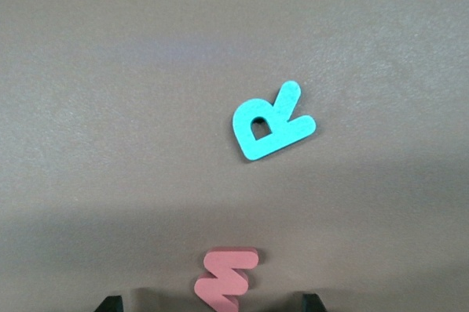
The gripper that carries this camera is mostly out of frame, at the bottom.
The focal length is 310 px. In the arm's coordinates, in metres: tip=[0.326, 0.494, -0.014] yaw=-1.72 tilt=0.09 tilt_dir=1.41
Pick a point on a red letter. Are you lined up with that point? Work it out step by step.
Red letter: pixel (227, 281)
Spot straight below the gripper: (213, 299)
Error right in the image ≈ 0.010 m
Error up in the image ≈ 0.017 m
Image right, in the arm's axes = (cos(yaw), sin(yaw)) = (cos(-1.72), sin(-1.72)) = (-0.149, -0.989)
Image up, in the arm's axes = (-sin(yaw), cos(yaw)) = (0.989, -0.149)
Move = error right · image right + error up · image up = 0.010 · (-0.149, -0.989) + 0.017 · (0.989, -0.149) = (0.015, -0.012) m
Goal = tip + move = (0.326, 0.494) + (0.015, -0.012) = (0.341, 0.482) m
Length of the move = √(0.015² + (-0.012)²) = 0.019 m
Lined up (within 0.02 m)? 0.019 < 0.02, so yes
